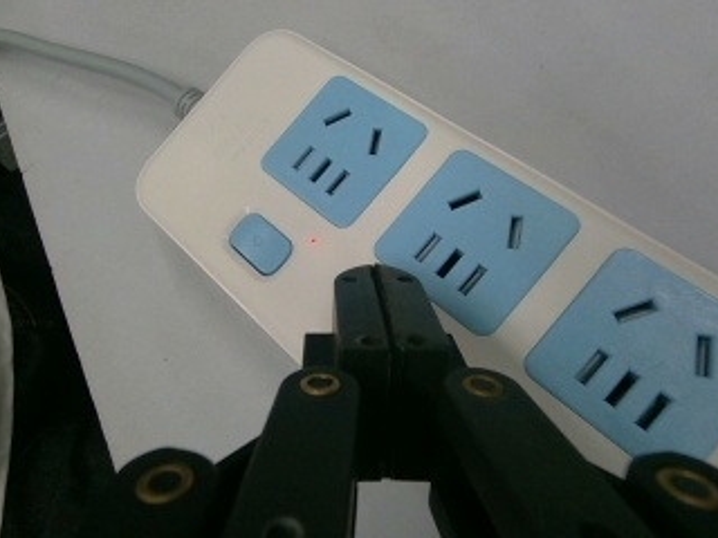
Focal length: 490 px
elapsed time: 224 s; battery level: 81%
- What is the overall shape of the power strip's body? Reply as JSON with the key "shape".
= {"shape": "long rectangle with rounded corners"}
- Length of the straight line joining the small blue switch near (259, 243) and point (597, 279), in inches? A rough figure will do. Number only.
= 3
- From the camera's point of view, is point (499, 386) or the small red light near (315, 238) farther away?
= small red light near (315, 238)
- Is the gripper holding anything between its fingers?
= No, its fingers are closed together with nothing visible between them.
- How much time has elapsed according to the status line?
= The elapsed time is 224 s.
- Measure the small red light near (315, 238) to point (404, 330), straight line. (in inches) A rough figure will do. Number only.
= 2
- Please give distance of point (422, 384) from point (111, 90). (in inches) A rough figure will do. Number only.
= 8
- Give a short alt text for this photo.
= Black gripper over a white and blue power strip
